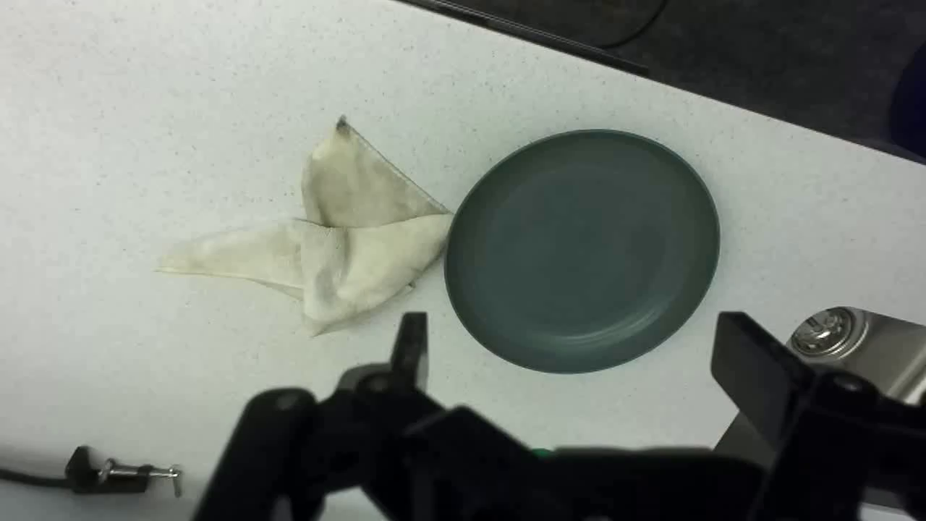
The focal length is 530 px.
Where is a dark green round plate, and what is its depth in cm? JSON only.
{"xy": [583, 243], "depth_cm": 50.9}
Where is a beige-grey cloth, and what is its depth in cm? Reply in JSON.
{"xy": [342, 259], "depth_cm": 48.5}
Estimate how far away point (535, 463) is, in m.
0.085
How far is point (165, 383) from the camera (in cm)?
58.2
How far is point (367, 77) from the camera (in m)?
0.440
